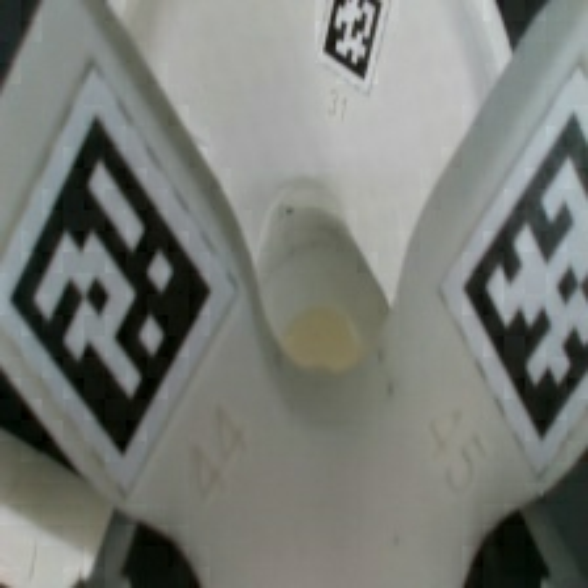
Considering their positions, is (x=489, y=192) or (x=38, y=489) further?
(x=38, y=489)

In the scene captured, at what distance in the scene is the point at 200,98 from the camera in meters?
0.18

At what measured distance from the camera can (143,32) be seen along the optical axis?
6.92 inches

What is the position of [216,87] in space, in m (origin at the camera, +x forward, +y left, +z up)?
(0.182, 0.036, 0.050)

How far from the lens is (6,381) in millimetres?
196

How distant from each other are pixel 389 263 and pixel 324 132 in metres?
0.05

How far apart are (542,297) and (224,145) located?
0.483 ft

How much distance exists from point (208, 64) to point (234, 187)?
3.2 cm

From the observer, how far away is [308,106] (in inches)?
7.28

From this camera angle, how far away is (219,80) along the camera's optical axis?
182 mm

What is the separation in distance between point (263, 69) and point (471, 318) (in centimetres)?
14.0

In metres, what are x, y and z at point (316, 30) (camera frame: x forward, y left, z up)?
(0.181, -0.008, 0.063)

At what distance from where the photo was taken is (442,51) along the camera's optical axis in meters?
0.18

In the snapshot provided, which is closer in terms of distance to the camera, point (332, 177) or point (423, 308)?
point (423, 308)

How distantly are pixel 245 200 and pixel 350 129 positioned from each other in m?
0.05

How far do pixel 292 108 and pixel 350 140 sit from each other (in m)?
0.03

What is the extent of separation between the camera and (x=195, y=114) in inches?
7.21

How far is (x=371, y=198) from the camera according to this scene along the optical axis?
7.54 inches

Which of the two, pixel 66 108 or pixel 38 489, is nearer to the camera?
pixel 66 108

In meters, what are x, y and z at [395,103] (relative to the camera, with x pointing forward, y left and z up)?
(0.186, -0.043, 0.047)

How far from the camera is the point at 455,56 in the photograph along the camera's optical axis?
0.603 ft
